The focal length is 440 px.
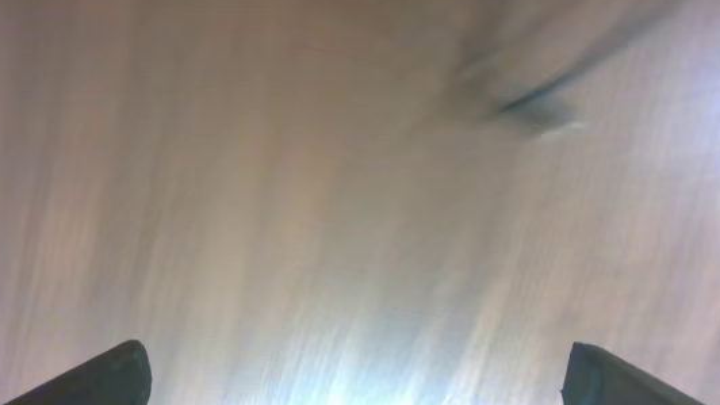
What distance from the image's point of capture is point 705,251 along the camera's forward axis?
246 mm

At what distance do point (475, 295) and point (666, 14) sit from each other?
0.199m

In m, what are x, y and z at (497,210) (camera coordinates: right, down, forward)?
(0.087, 0.005, 0.276)

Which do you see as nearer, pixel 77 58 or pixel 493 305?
pixel 493 305

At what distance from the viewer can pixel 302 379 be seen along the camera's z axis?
0.317 metres

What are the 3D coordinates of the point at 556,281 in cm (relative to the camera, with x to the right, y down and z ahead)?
(12.1, 4.8, 26.8)

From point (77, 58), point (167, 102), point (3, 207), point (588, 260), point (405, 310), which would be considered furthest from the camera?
point (3, 207)

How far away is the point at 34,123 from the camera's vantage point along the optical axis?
0.375m

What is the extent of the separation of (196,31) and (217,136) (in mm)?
80

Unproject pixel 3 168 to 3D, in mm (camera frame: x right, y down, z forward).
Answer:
(-315, -30, 387)

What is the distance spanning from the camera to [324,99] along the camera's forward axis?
304 mm

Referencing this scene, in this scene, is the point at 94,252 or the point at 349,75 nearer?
the point at 349,75

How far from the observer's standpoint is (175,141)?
13.27 inches

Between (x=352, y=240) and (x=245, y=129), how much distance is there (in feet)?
0.370

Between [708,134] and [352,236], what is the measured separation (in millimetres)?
219

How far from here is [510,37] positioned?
26.9 centimetres

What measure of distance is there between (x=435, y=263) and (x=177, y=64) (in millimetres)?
241

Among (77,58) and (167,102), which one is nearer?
(167,102)

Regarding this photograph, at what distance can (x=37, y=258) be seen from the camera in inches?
14.99

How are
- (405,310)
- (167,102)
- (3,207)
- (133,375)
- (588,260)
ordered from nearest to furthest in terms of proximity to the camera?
(133,375), (588,260), (405,310), (167,102), (3,207)

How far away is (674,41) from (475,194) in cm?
14.0

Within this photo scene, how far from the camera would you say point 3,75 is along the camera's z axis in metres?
0.382

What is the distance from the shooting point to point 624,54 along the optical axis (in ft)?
0.830
